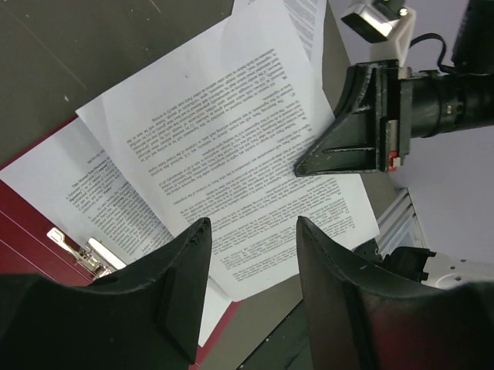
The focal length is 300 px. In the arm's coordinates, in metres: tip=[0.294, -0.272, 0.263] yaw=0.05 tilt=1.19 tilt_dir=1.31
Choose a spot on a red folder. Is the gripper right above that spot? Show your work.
Red folder: pixel (28, 252)
Where the gripper would land: (122, 238)
Offset right in the image ≈ -0.086 m
Offset up in the image ≈ -0.016 m
Image right, in the arm's axes = (cos(yaw), sin(yaw)) = (cos(0.05), sin(0.05)) = (0.999, 0.050)
Image up, in the arm's axes = (-sin(yaw), cos(yaw)) = (-0.050, 0.999)
Move = offset right × image right + offset up × image up = -0.086 × (0.999, 0.050) + (-0.016) × (-0.050, 0.999) = (-0.085, -0.020) m
Goal = tip + move = (0.294, -0.272) + (-0.085, -0.020) = (0.209, -0.292) m
Length of the move = √((-0.085)² + (-0.020)²) = 0.087 m
Lined up (within 0.02 m)? 0.087 ≥ 0.02, so no
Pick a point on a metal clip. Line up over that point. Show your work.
Metal clip: pixel (82, 256)
Where the gripper would land: (122, 238)
Offset right in the image ≈ -0.039 m
Offset up in the image ≈ -0.019 m
Image right, in the arm's axes = (cos(yaw), sin(yaw)) = (cos(0.05), sin(0.05)) = (0.999, 0.050)
Image up, in the arm's axes = (-sin(yaw), cos(yaw)) = (-0.050, 0.999)
Move = offset right × image right + offset up × image up = -0.039 × (0.999, 0.050) + (-0.019) × (-0.050, 0.999) = (-0.038, -0.021) m
Goal = tip + move = (0.294, -0.272) + (-0.038, -0.021) = (0.256, -0.293) m
Length of the move = √((-0.038)² + (-0.021)²) = 0.043 m
Lined up before moving (within 0.02 m)? 0.043 ≥ 0.02, so no
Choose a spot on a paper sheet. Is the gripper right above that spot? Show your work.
Paper sheet: pixel (67, 177)
Where the gripper would land: (122, 238)
Offset right in the image ≈ -0.062 m
Offset up in the image ≈ 0.061 m
Image right, in the arm's axes = (cos(yaw), sin(yaw)) = (cos(0.05), sin(0.05)) = (0.999, 0.050)
Image up, in the arm's axes = (-sin(yaw), cos(yaw)) = (-0.050, 0.999)
Move = offset right × image right + offset up × image up = -0.062 × (0.999, 0.050) + 0.061 × (-0.050, 0.999) = (-0.065, 0.058) m
Goal = tip + move = (0.294, -0.272) + (-0.065, 0.058) = (0.229, -0.214) m
Length of the move = √((-0.065)² + 0.058²) = 0.087 m
Lined up (within 0.02 m)? 0.087 ≥ 0.02, so no
